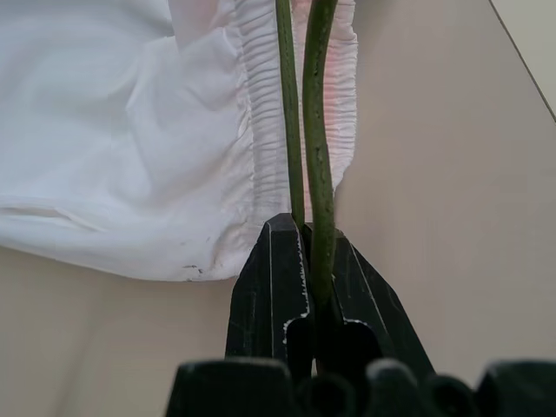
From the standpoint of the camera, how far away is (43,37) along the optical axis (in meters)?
0.204

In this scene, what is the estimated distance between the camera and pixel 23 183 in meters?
0.181

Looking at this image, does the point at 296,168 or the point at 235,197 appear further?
the point at 235,197

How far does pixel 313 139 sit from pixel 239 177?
59mm

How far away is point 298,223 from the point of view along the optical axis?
83mm

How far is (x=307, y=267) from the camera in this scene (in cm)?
6.7

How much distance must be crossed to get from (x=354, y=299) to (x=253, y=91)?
0.073 metres

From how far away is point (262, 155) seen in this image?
107 mm

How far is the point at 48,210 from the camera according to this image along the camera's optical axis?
0.573 ft

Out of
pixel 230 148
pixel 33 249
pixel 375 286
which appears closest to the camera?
pixel 375 286

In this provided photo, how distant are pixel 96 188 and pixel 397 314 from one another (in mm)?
153

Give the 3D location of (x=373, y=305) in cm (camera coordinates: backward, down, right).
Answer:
(-6.1, 1.8, 1.8)

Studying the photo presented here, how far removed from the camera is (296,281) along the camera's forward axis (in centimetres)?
6.3

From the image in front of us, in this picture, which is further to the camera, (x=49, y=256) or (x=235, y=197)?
(x=49, y=256)

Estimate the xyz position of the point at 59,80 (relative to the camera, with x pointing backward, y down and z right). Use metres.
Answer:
(-0.199, -0.075, -0.126)

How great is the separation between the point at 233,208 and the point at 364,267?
0.216 feet

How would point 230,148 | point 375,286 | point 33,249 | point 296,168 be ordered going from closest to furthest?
point 375,286, point 296,168, point 230,148, point 33,249

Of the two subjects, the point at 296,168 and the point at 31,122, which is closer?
the point at 296,168

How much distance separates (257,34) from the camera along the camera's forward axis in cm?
10.1

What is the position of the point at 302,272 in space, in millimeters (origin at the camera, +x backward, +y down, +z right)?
(-65, 12, 6)

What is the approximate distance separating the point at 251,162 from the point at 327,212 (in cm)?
5.3

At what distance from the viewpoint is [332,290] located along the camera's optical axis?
64 millimetres

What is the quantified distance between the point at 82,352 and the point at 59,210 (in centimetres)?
7.1
